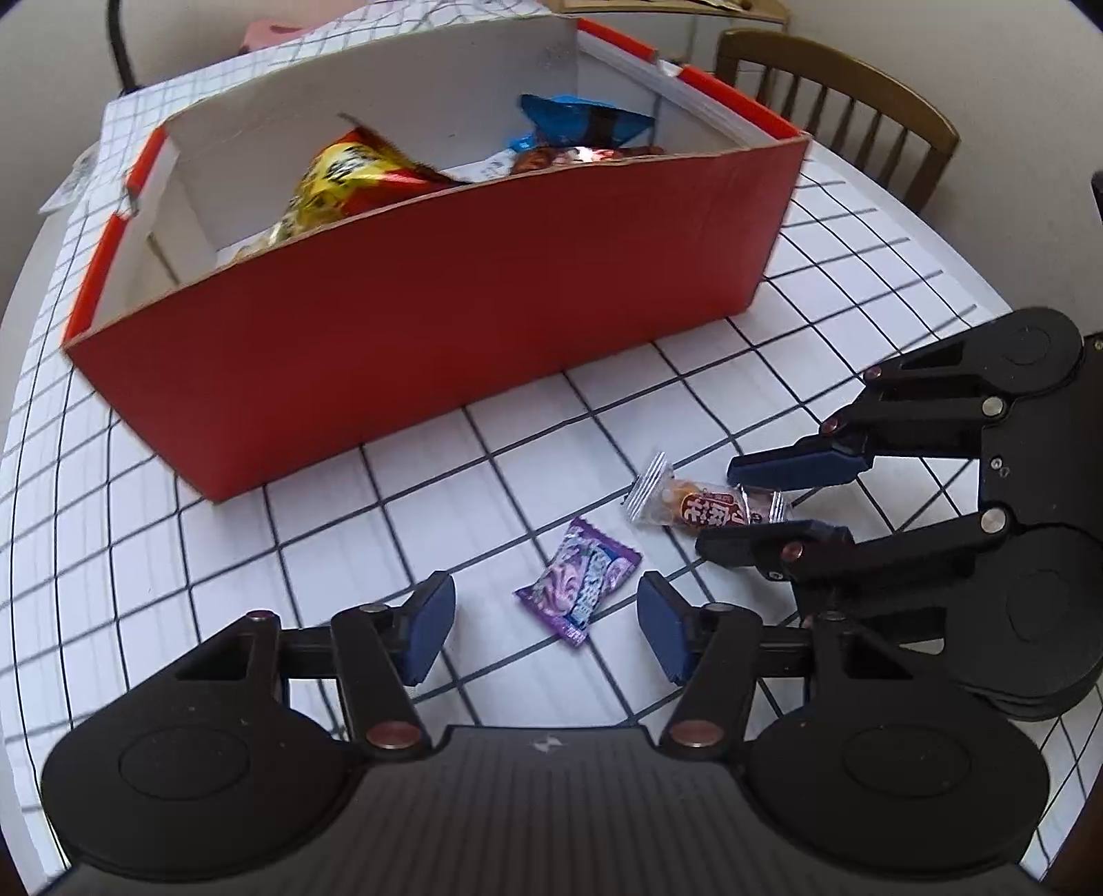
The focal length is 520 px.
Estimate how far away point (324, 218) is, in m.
0.211
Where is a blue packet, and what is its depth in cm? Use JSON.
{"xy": [586, 123], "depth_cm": 22.6}
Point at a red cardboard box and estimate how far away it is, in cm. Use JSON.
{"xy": [442, 309], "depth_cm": 16.3}
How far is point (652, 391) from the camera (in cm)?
22.7
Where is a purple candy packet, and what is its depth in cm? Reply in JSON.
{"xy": [577, 581], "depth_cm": 17.5}
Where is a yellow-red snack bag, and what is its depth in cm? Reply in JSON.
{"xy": [351, 183], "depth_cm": 20.3}
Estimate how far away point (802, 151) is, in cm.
16.0
